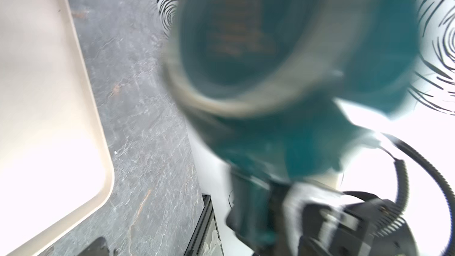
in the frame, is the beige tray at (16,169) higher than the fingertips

Yes.

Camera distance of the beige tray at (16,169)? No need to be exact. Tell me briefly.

Looks like 0.17 metres.

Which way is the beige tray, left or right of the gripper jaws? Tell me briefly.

Easy: left.

